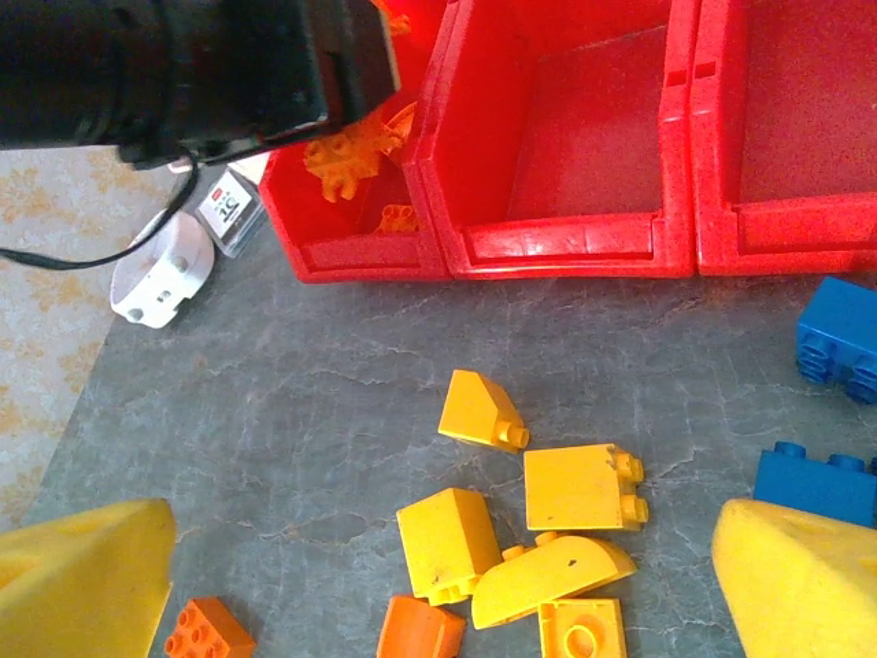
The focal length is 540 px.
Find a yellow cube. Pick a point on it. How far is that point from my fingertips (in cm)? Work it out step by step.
Where the fingertips would meet: at (446, 526), depth ≈ 9.3 cm
Yellow cube: at (448, 540), depth ≈ 23.3 cm
Forward = object depth − fingertip depth = 23.3 − 9.3 = 14.0 cm
Right of the fingertips ≈ 0.2 cm
Down from the fingertips ≈ 5.9 cm
Distance = √(forward² + right² + down²) = √(14.0² + 0.2² + 5.9²) = 15.2 cm
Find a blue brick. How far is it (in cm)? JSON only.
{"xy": [839, 322], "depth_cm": 17.2}
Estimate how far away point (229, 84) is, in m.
0.184
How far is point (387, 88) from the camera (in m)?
0.240
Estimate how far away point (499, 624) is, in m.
0.219
